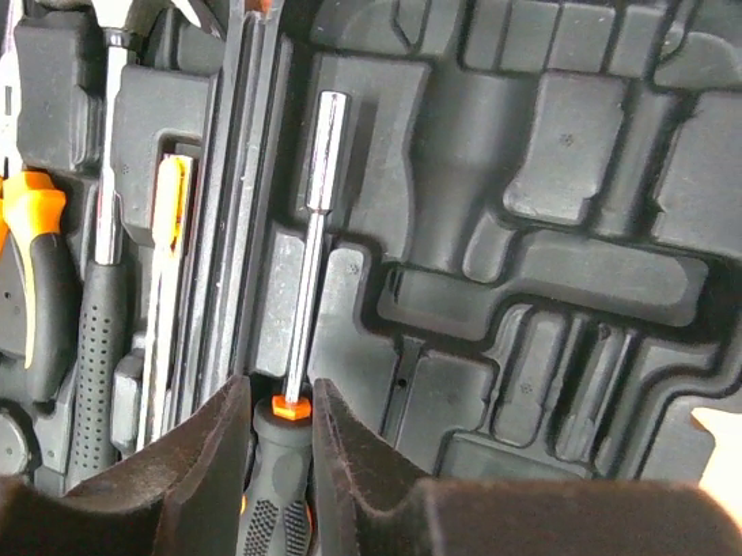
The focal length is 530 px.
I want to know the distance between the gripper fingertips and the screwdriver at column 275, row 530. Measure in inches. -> 2.6 inches
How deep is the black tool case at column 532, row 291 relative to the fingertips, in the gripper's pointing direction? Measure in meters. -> 0.033 meters
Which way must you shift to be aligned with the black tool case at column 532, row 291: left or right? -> right
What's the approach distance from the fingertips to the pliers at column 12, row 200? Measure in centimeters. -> 8.3 centimeters
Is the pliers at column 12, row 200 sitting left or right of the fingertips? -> left
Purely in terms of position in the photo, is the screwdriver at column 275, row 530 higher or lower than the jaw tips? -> lower
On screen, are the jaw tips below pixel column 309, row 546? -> no
